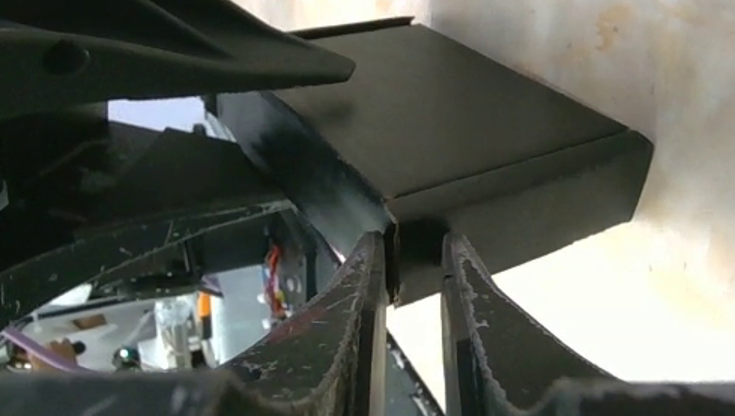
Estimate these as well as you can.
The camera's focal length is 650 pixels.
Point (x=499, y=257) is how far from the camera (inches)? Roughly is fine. 6 inches or so.
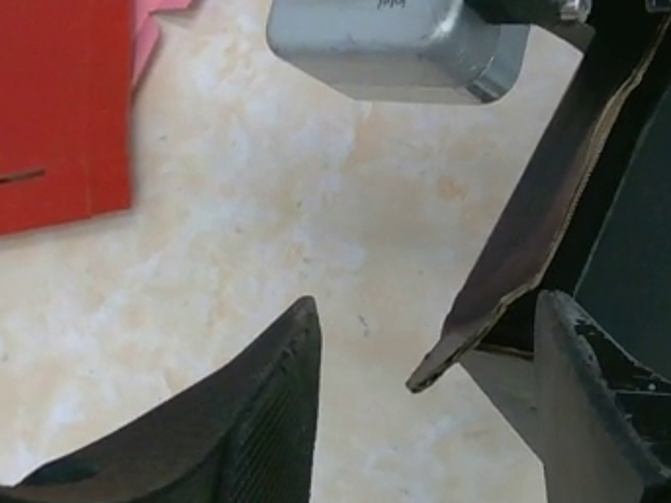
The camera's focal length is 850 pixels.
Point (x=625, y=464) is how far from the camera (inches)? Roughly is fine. 3 inches or so.
